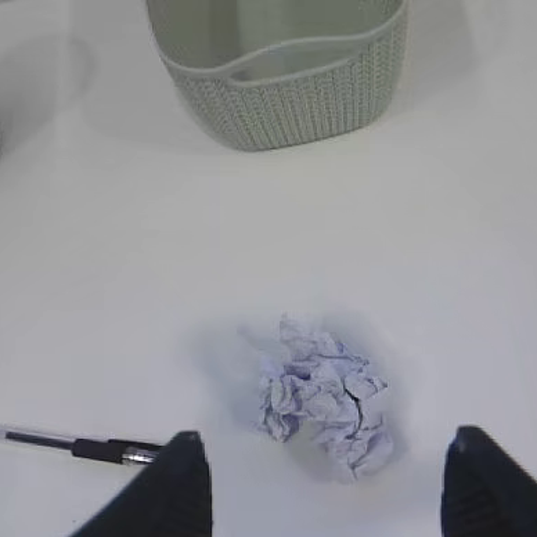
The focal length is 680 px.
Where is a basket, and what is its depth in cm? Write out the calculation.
Pixel: (285, 97)
Edges: (169, 76), (399, 76)
Span in pixels = 399 - 169 = 230 px
Real span ≈ 13.9 cm
Depth = focal length * real span / span in pixels = 680 * 13.9 / 230 = 41.1 cm
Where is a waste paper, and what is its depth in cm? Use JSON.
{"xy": [323, 395], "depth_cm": 33.5}
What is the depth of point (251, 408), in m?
0.383
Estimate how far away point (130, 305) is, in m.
0.422
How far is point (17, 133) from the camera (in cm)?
49.6
